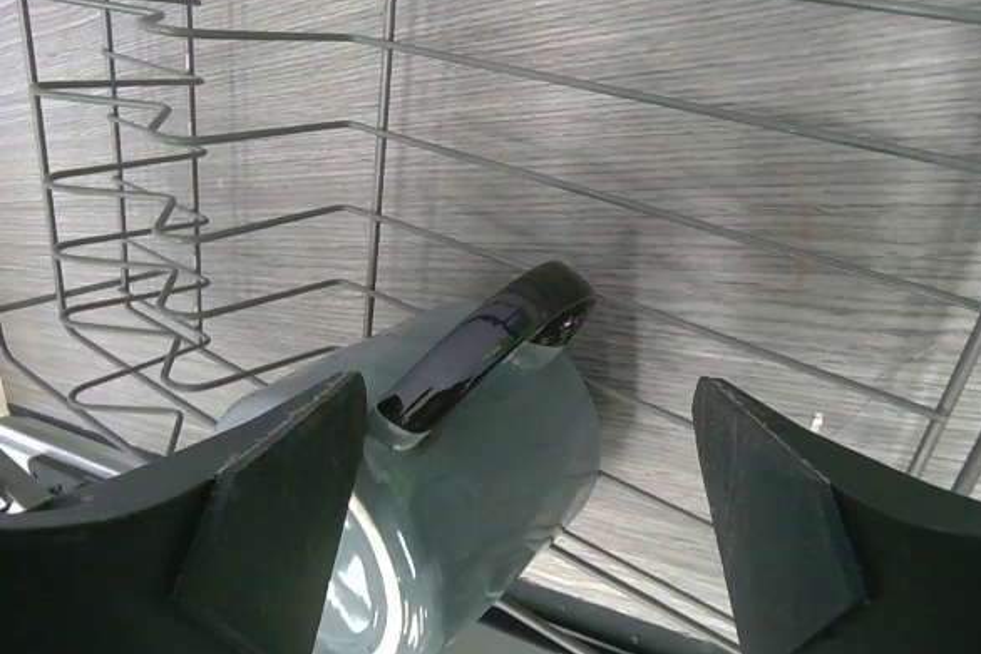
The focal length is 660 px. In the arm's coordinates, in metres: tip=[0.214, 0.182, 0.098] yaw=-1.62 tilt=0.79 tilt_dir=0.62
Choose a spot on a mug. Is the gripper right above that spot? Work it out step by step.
Mug: pixel (481, 442)
Where the gripper would land: (658, 307)
Offset right in the image ≈ -0.017 m
Offset up in the image ≈ -0.021 m
Image right, in the arm's axes = (cos(yaw), sin(yaw)) = (cos(-1.62), sin(-1.62)) = (-0.049, -0.999)
Image up, in the arm's axes = (-sin(yaw), cos(yaw)) = (0.999, -0.049)
Move = offset right × image right + offset up × image up = -0.017 × (-0.049, -0.999) + (-0.021) × (0.999, -0.049) = (-0.020, 0.018) m
Goal = tip + move = (0.214, 0.182) + (-0.020, 0.018) = (0.194, 0.200) m
Distance to move = √((-0.020)² + 0.018²) = 0.027 m
Lined up (within 0.02 m)? 0.027 ≥ 0.02, so no
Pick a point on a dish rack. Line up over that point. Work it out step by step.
Dish rack: pixel (322, 76)
Where the gripper would land: (658, 307)
Offset right in the image ≈ -0.148 m
Offset up in the image ≈ 0.075 m
Image right, in the arm's axes = (cos(yaw), sin(yaw)) = (cos(-1.62), sin(-1.62)) = (-0.049, -0.999)
Image up, in the arm's axes = (-sin(yaw), cos(yaw)) = (0.999, -0.049)
Move = offset right × image right + offset up × image up = -0.148 × (-0.049, -0.999) + 0.075 × (0.999, -0.049) = (0.082, 0.144) m
Goal = tip + move = (0.214, 0.182) + (0.082, 0.144) = (0.296, 0.326) m
Distance to move = √(0.082² + 0.144²) = 0.166 m
Lined up before the move (within 0.02 m)? 0.166 ≥ 0.02, so no
